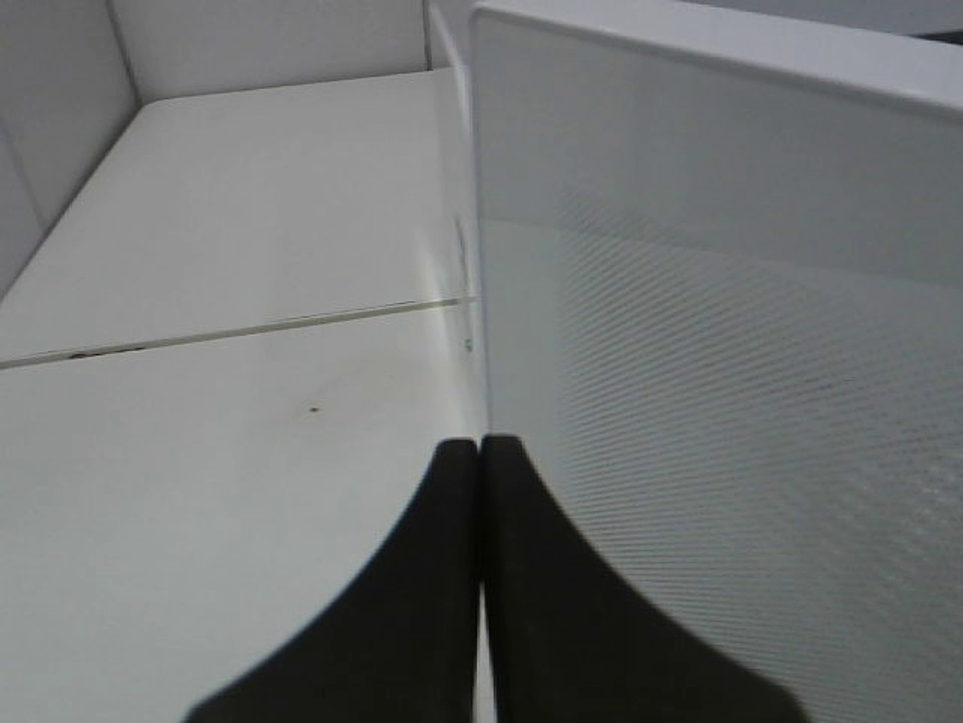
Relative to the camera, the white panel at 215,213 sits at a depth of 29.0 inches.
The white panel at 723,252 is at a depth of 7.0 inches.
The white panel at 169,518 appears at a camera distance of 15.9 inches.
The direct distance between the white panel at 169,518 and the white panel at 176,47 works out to 31.4 inches.
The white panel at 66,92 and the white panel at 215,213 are 8.9 inches apart.
